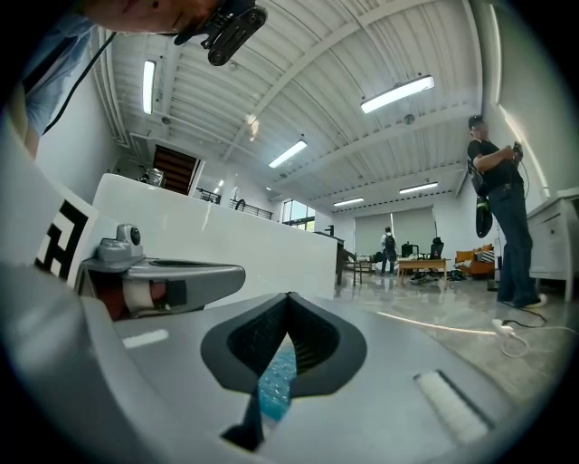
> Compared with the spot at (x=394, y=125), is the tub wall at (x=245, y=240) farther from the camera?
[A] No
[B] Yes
[A]
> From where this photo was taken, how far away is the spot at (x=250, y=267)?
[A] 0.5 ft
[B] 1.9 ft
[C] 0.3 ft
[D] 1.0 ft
[B]
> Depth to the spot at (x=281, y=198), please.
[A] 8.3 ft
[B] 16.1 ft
[B]
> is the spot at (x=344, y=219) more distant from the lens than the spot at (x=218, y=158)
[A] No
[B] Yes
[B]
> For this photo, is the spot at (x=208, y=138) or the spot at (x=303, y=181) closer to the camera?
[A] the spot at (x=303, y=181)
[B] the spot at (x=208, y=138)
[B]
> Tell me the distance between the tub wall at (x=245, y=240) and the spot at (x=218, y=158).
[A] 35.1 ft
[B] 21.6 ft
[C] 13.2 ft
[C]
